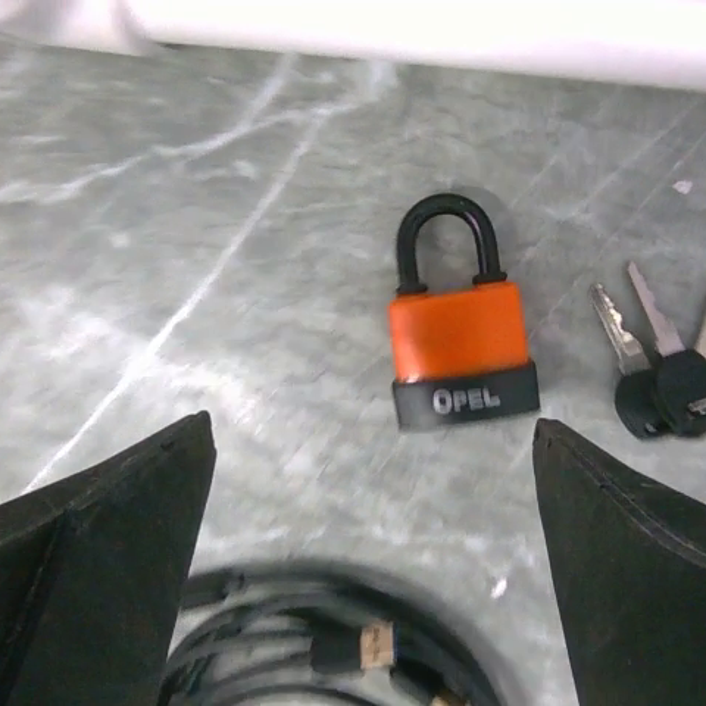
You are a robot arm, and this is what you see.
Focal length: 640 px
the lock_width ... 4cm.
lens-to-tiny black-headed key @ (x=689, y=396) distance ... 20cm.
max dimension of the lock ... 7cm.
